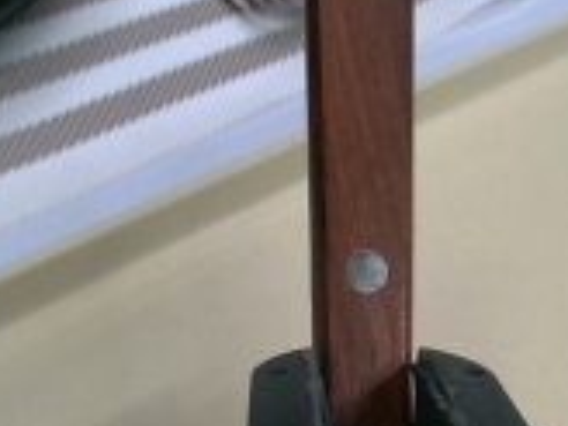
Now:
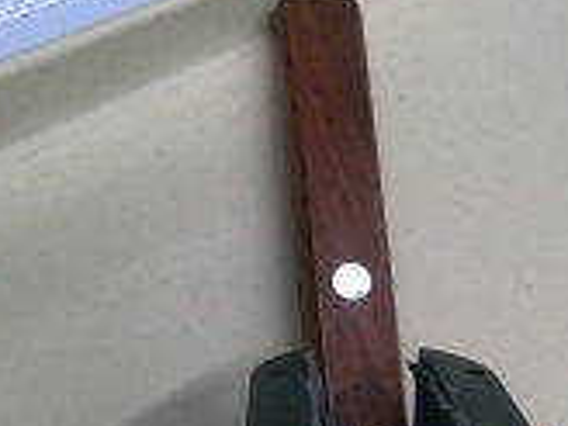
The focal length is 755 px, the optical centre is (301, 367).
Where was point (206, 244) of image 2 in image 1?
[180, 381]
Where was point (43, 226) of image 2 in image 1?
[61, 371]
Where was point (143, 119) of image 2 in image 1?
[136, 288]
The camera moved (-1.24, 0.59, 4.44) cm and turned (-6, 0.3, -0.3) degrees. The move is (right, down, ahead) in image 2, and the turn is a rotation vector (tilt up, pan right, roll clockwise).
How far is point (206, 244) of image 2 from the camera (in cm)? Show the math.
Match in image 1: (180, 381)
Lens distortion: small
Without the rotation = (180, 381) rotated by (6, -0.3, 0.3) degrees = (176, 301)
Disparity in y = 301 − 244 = 57 px
Pixels from centre = 301 − 367 = -66 px
Depth = (focal length × move down − pixels from centre × move ahead) / disparity = (755 × 0.59 − (-66) × 4.44) / 57 = (445.45 − (-293.04)) / 57 = 738.49 / 57 = 13.0 cm
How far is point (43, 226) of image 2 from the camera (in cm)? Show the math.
Match in image 1: (61, 371)
Lens distortion: small
Without the rotation = (61, 371) rotated by (6, -0.3, 0.3) degrees = (56, 290)
Disparity in y = 290 − 226 = 64 px
Pixels from centre = 290 − 367 = -77 px
Depth = (focal length × move down − pixels from centre × move ahead) / disparity = (755 × 0.59 − (-77) × 4.44) / 64 = (445.45 − (-341.88)) / 64 = 787.33 / 64 = 12.3 cm
